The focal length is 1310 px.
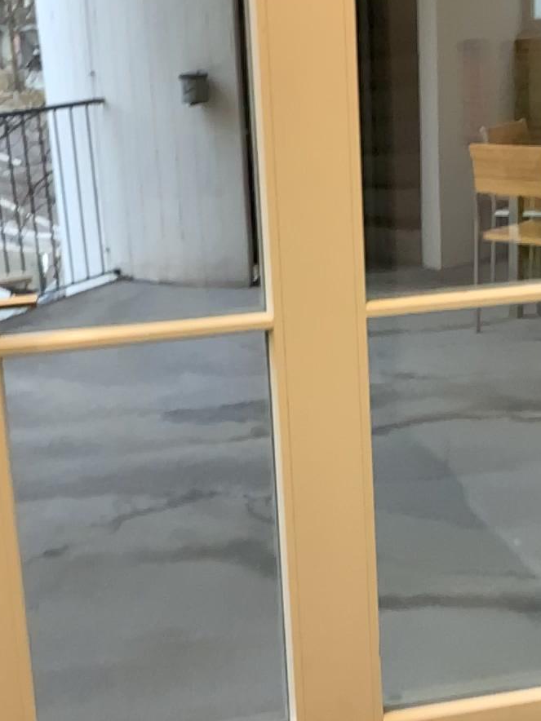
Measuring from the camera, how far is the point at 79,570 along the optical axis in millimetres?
3551

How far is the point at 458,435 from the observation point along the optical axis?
372cm

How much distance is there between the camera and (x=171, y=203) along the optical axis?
15.0ft

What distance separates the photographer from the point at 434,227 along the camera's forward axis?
12.6 ft

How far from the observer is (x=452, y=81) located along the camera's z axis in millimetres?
3442

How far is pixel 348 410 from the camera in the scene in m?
2.24

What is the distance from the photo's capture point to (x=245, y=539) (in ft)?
12.2

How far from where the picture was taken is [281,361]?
2.21m

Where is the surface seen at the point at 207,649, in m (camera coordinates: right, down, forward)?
(-0.15, 0.68, 3.10)

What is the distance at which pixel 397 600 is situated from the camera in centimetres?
328
